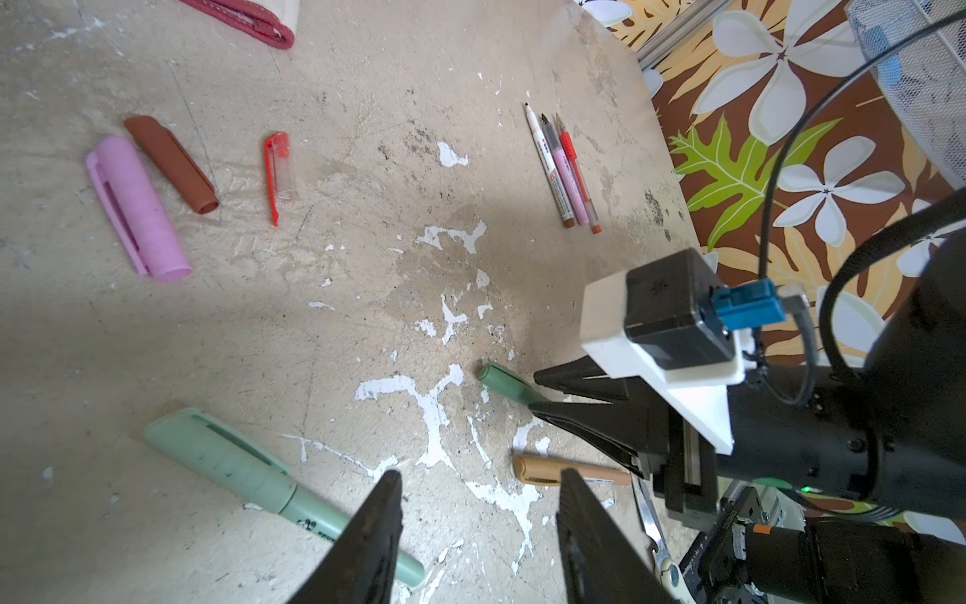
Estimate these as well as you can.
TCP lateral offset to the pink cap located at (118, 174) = Left 14.7 cm
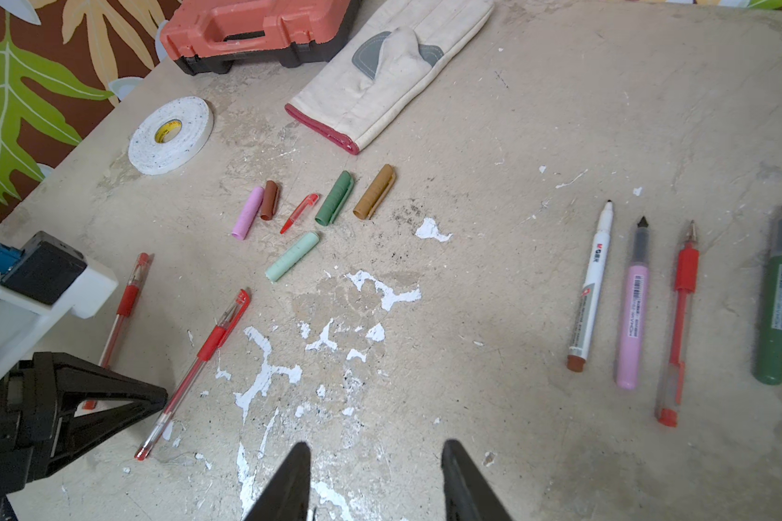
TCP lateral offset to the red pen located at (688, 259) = Right 21.2 cm
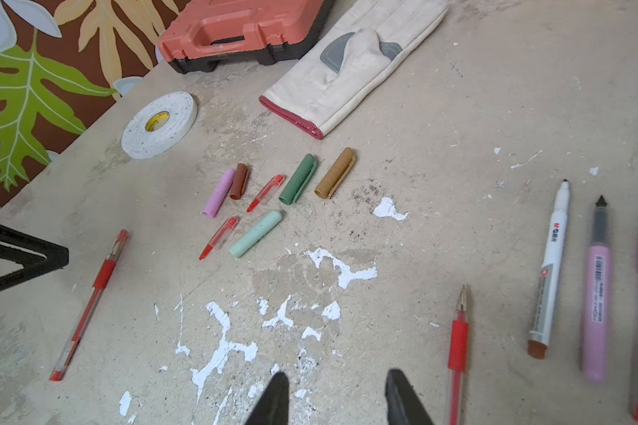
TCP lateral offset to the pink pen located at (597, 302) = Right 16.1 cm
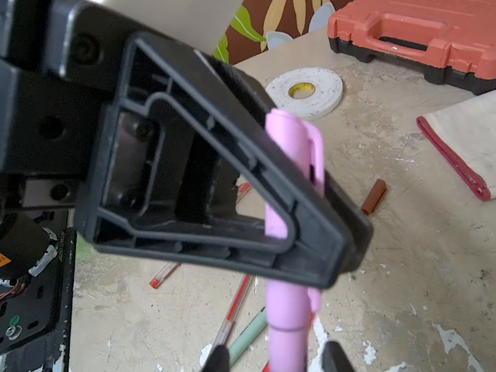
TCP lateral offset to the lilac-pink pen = Right 0.5 cm
